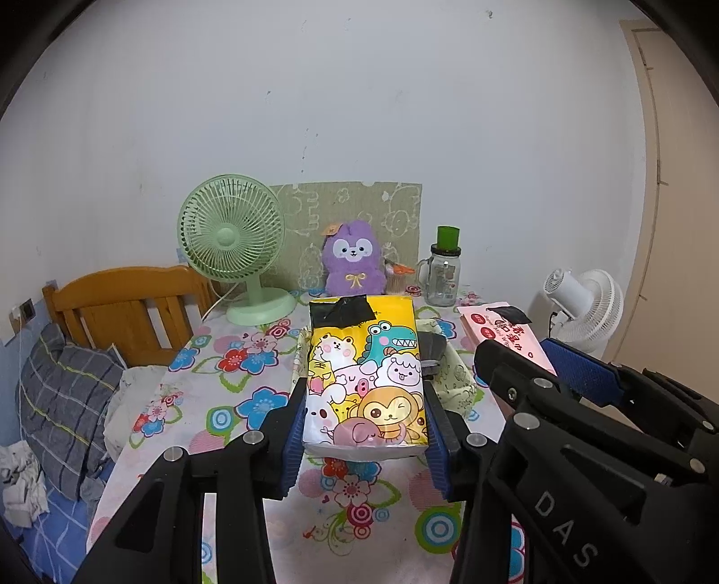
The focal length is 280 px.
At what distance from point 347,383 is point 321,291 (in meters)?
0.650

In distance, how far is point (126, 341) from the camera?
72.9 centimetres

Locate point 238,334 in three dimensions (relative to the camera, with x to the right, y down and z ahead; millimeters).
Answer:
(-265, 45, 548)

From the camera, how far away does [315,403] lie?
101 millimetres

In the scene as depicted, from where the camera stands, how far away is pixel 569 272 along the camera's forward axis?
0.655 m

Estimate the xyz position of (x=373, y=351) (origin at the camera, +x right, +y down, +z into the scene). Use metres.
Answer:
(0.004, 0.016, 0.115)

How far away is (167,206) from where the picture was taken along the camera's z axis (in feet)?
1.942

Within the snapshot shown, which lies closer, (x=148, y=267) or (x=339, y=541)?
(x=339, y=541)

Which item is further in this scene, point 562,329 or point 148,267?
point 562,329

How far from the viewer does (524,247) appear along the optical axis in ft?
2.494

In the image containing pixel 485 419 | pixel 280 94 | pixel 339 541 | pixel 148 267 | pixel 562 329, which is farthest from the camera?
pixel 562 329

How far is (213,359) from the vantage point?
1.543 feet

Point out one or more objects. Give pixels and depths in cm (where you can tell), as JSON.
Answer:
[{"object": "yellow tissue pack", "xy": [364, 378], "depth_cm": 10.8}, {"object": "purple plush toy", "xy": [355, 261], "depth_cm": 62.4}, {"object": "patterned board", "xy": [360, 211], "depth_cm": 68.0}, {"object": "green desk fan", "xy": [234, 243], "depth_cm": 45.5}, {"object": "wooden bed", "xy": [130, 310], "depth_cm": 68.5}, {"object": "glass jar", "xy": [443, 279]}]

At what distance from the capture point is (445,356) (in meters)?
0.349

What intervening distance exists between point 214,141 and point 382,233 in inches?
20.68

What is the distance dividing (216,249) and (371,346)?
453 mm

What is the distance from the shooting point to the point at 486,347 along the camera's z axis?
0.114m

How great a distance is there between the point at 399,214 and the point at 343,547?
2.317 ft
